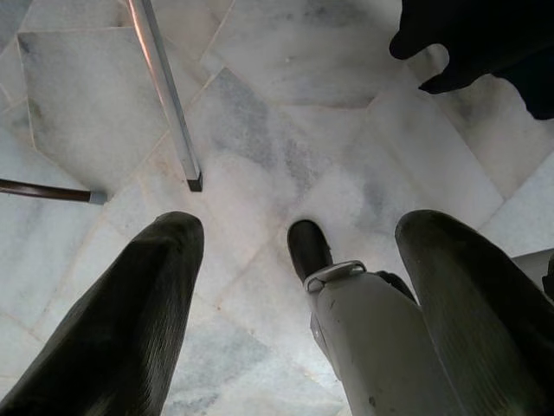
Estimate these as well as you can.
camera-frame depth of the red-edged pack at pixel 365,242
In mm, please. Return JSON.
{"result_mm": null}

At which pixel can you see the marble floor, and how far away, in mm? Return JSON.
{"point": [286, 155], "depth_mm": 632}

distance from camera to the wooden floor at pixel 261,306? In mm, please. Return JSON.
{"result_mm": null}

